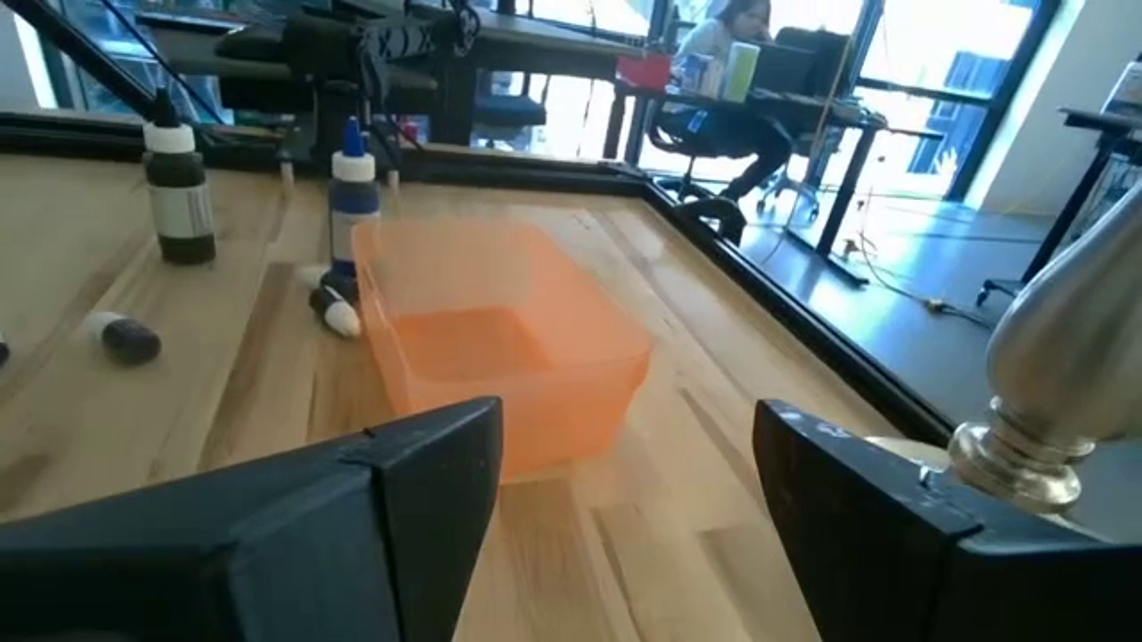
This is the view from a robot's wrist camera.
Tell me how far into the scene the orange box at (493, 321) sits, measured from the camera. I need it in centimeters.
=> The camera is 40.5 cm from the orange box at (493, 321).
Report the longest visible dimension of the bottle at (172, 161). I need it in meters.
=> My estimate is 0.116 m.
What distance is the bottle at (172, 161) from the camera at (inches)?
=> Around 14.8 in.
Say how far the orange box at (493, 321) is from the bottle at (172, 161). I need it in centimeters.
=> That's roughly 23.4 cm.
